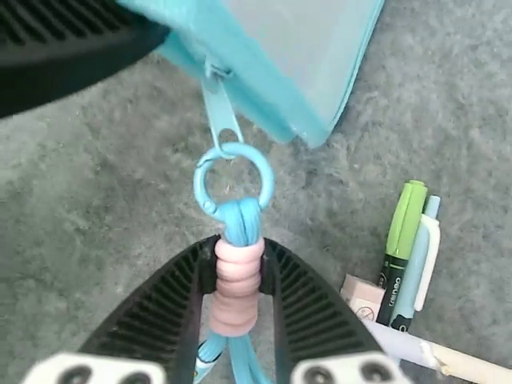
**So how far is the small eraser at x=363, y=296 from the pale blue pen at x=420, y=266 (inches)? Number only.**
1.3

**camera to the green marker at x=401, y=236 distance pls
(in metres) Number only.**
0.185

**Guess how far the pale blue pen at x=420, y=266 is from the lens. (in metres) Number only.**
0.184

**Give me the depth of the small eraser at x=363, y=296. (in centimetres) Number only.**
17.7

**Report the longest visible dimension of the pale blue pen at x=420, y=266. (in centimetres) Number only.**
7.1

